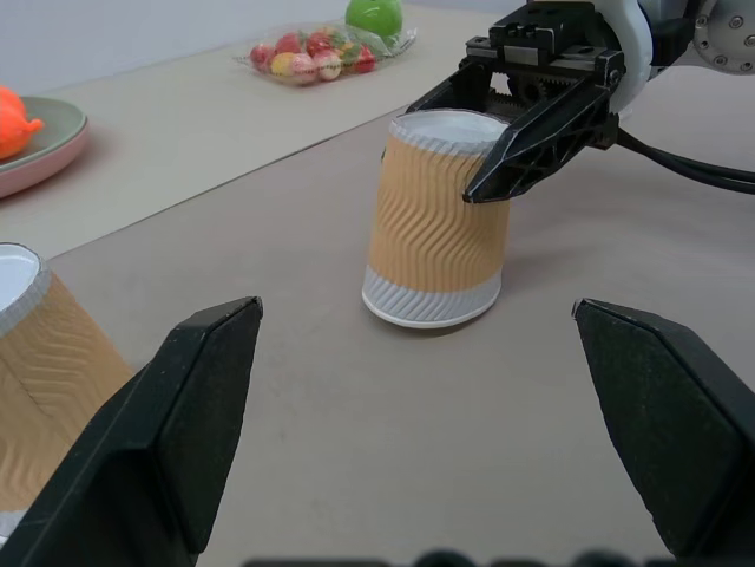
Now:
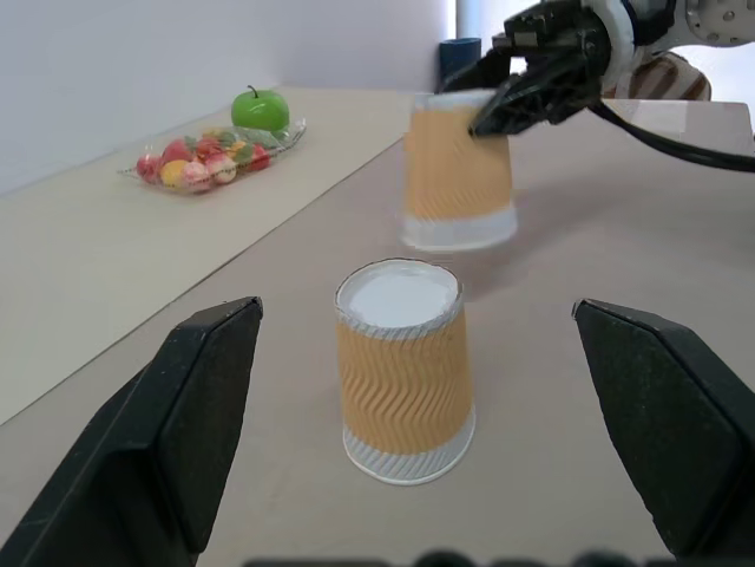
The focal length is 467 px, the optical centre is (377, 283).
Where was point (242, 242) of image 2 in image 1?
[333, 131]
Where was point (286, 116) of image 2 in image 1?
[398, 23]
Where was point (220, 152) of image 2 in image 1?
[328, 47]
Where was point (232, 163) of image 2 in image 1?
[339, 60]
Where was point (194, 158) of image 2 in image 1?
[303, 50]
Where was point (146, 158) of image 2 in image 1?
[260, 47]
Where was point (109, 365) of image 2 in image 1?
[197, 209]
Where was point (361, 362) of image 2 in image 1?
[412, 209]
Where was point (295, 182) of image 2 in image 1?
[395, 87]
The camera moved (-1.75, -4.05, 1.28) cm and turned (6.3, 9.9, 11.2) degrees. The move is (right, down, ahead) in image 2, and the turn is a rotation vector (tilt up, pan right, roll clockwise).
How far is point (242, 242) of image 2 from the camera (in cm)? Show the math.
In image 1: (333, 131)
Lens distortion: small
Without the rotation = (333, 131) rotated by (-6.3, -9.9, -11.2) degrees = (228, 201)
Disparity in y = 201 - 242 = -41 px
Pixels from centre = 201 - 283 = -82 px
Depth = (focal length * move down - pixels from centre * move ahead) / disparity = (467 * (-4.05) - (-82) * 1.28) / (-41) = (-1891.35 - (-104.96)) / (-41) = -1786.39 / (-41) = 43.6 cm
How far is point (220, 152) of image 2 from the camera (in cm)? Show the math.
In image 1: (328, 47)
Lens distortion: small
Without the rotation = (328, 47) rotated by (-6.3, -9.9, -11.2) degrees = (208, 121)
Disparity in y = 121 - 152 = -31 px
Pixels from centre = 121 - 283 = -162 px
Depth = (focal length * move down - pixels from centre * move ahead) / disparity = (467 * (-4.05) - (-162) * 1.28) / (-31) = (-1891.35 - (-207.36)) / (-31) = -1683.99 / (-31) = 54.3 cm
